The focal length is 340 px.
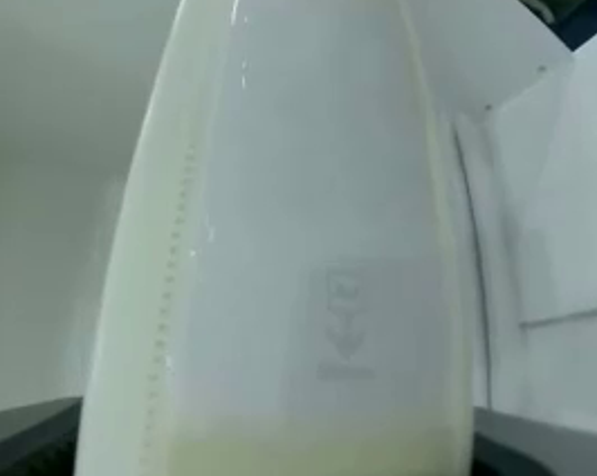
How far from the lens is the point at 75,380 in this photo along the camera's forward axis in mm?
237

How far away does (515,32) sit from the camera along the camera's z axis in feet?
1.486

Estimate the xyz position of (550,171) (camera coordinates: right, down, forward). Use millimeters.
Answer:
(422, -105, 502)

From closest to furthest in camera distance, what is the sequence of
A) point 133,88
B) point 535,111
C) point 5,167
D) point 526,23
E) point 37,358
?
point 133,88
point 37,358
point 5,167
point 526,23
point 535,111

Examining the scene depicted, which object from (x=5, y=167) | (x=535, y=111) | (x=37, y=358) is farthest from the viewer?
(x=535, y=111)

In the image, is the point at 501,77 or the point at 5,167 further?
the point at 501,77

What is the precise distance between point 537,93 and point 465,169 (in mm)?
194

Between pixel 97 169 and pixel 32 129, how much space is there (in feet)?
0.251

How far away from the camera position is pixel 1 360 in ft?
0.691

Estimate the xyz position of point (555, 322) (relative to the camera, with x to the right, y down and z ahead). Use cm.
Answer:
(40.7, 13.3, 47.4)

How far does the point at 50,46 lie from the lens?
0.509 feet

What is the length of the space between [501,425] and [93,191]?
0.345m

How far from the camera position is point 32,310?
235mm

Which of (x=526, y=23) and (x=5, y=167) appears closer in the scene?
(x=5, y=167)

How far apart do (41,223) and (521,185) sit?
70.1cm

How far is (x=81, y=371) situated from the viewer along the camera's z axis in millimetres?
242

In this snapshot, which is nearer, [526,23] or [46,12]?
[46,12]

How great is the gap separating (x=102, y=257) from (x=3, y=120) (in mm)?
152

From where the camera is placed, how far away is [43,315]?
23.9 centimetres

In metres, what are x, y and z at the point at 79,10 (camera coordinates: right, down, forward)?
(-0.116, -0.125, 0.138)

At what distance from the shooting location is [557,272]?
47.6 centimetres

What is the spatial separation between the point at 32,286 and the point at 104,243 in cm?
7.7

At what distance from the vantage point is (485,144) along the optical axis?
24.53 inches
